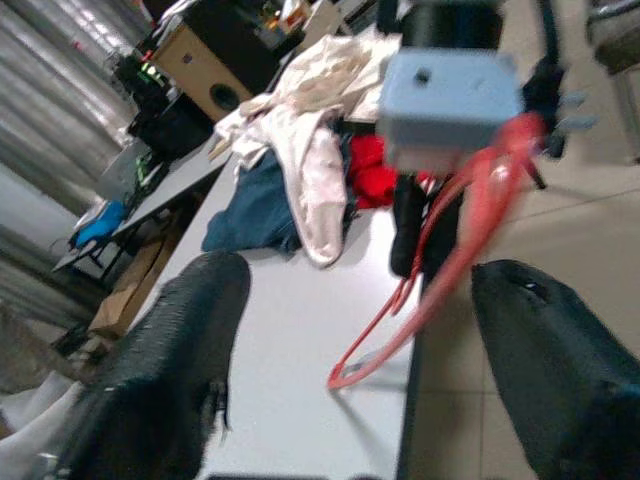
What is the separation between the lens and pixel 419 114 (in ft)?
0.421

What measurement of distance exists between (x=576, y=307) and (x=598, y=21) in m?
1.195

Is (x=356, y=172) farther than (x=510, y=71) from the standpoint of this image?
Yes

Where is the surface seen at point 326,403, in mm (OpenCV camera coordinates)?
(2, 153, 378)

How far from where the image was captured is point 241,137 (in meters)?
0.671

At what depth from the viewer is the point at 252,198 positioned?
0.629 m

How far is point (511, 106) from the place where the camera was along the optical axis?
0.126 metres

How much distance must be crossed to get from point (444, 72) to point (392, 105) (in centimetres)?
2.5

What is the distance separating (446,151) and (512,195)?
0.044 meters

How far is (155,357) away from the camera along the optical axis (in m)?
0.061

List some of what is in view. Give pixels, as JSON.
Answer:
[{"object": "hanger", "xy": [440, 269]}]

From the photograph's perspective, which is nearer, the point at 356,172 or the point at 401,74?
the point at 401,74

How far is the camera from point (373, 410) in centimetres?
33.9

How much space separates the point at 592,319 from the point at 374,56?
0.670 m

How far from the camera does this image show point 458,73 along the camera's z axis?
0.139m

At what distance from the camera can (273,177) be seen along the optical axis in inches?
24.30

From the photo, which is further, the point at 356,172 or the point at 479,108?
the point at 356,172

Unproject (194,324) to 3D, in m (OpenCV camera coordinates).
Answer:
(-0.021, 0.014, 0.068)
